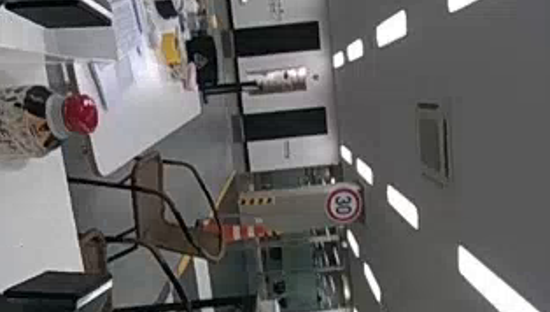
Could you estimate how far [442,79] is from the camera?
3454mm

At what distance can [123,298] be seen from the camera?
2610mm

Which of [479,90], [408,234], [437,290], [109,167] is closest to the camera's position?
[109,167]

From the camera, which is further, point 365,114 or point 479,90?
point 365,114

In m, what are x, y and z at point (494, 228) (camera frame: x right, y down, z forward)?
(1.704, 0.564, 2.890)

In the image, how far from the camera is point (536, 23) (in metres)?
2.174

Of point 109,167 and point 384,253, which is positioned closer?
point 109,167

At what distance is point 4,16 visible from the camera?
0.469 m

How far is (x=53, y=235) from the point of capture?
0.515 metres

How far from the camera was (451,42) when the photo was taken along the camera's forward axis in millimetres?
3228

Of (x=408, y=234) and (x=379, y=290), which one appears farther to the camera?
(x=379, y=290)

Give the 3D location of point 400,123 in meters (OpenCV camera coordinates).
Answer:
(1.574, -0.408, 4.717)

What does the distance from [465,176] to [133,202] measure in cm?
273.9

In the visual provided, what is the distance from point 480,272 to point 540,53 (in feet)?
6.138

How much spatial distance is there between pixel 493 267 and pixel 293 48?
262.65 inches

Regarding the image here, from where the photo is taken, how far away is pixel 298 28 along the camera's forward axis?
27.864 ft

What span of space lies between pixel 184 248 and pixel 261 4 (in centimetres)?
738.2

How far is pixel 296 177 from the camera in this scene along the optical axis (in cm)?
924.7

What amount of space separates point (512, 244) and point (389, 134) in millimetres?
2681

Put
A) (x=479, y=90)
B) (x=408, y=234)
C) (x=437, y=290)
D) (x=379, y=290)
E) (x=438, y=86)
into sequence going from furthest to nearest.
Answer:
(x=379, y=290) → (x=408, y=234) → (x=437, y=290) → (x=438, y=86) → (x=479, y=90)

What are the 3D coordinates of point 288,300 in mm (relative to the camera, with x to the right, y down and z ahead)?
(349, 3761, 9958)

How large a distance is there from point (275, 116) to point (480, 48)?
6.264 metres

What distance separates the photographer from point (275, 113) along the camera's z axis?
8833 millimetres
